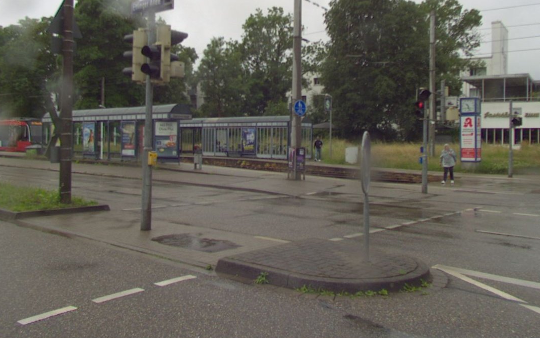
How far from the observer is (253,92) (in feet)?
227

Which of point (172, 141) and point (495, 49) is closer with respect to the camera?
point (172, 141)

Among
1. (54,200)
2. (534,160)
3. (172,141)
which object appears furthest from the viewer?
(534,160)

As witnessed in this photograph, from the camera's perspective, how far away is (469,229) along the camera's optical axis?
88.2 ft

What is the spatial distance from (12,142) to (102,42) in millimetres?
14273

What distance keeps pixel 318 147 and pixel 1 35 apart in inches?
2200

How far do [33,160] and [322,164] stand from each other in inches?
754

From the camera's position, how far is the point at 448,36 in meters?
61.2

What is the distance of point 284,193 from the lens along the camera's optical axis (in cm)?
1657

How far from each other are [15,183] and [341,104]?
44.6 m

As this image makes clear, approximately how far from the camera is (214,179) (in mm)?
20700

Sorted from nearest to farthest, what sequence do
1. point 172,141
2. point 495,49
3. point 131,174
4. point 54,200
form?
point 54,200, point 131,174, point 172,141, point 495,49

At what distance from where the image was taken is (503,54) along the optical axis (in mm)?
74032

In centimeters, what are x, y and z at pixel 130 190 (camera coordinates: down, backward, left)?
(66, -1552, 434)

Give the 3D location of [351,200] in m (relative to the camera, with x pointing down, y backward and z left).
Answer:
(0.87, -14.84, -2.34)

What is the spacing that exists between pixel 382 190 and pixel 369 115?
3458cm

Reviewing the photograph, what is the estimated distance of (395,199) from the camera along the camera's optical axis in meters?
15.1

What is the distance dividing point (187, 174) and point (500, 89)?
43363 mm

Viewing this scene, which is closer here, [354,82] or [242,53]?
[354,82]

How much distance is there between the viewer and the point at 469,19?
5802cm

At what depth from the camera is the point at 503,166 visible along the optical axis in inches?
1016

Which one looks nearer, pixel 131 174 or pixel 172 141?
pixel 131 174

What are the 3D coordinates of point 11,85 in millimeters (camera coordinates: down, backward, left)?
(-10217, -61532, 32881)
